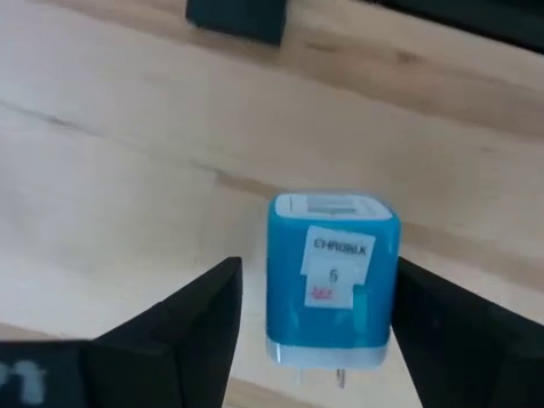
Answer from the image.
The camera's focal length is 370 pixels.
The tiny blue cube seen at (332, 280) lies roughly 2.2 cm from the fingertips.
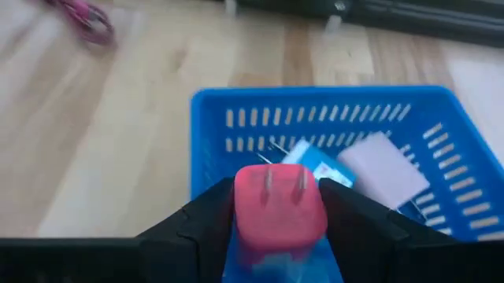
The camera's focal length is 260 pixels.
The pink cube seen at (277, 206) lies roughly 2.0 cm from the fingertips.
